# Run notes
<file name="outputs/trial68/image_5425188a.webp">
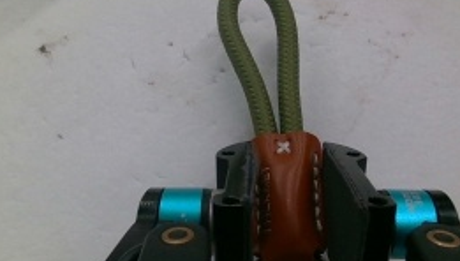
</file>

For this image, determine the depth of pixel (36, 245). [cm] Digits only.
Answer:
12.1
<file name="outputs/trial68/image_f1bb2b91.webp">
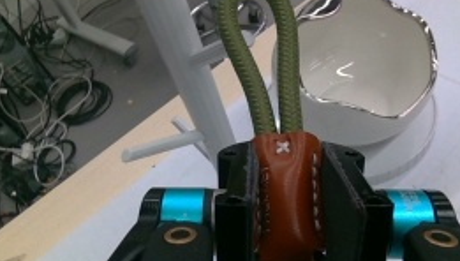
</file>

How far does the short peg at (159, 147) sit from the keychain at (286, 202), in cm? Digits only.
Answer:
12.3
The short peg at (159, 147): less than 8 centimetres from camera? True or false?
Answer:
false
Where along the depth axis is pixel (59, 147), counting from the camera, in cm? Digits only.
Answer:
138.7
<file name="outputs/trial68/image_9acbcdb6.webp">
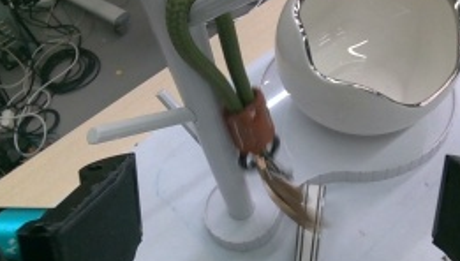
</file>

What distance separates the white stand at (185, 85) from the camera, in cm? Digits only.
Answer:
16.7
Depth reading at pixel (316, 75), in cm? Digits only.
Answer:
24.6
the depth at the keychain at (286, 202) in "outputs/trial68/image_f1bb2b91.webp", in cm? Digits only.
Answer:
9.1
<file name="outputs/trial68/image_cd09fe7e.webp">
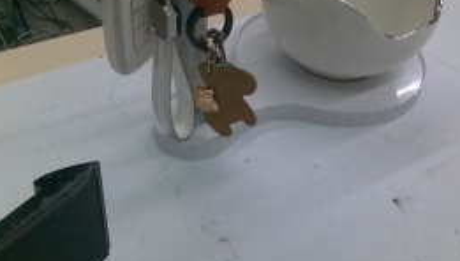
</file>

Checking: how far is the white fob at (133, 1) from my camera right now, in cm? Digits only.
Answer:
19.1
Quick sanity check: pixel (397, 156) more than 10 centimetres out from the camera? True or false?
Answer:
true
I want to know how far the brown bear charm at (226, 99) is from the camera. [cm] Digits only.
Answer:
23.2
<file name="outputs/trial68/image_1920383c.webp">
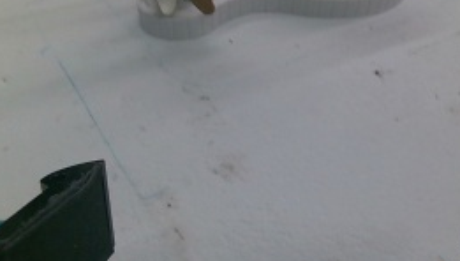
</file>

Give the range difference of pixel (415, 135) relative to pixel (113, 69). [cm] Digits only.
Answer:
-3.9
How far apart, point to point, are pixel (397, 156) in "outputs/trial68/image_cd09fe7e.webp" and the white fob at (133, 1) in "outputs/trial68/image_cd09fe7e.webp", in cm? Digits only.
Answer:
20.0
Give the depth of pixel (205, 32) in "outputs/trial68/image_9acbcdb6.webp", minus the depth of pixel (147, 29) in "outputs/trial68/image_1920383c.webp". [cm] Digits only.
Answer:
-12.6
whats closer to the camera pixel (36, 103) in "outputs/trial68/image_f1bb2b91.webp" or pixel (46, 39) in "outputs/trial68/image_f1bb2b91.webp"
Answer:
pixel (36, 103) in "outputs/trial68/image_f1bb2b91.webp"
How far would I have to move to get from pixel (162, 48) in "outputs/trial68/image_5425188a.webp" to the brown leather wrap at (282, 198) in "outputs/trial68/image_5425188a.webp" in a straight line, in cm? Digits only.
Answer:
9.2
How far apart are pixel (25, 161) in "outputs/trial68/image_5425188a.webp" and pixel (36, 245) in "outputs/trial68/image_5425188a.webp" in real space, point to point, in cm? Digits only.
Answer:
3.2
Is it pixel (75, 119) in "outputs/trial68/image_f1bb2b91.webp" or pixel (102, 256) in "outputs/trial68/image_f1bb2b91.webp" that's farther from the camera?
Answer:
pixel (75, 119) in "outputs/trial68/image_f1bb2b91.webp"
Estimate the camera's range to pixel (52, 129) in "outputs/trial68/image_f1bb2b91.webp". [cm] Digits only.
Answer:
144.4
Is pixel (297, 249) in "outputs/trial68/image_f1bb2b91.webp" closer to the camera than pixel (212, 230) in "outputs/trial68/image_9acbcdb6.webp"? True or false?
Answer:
true
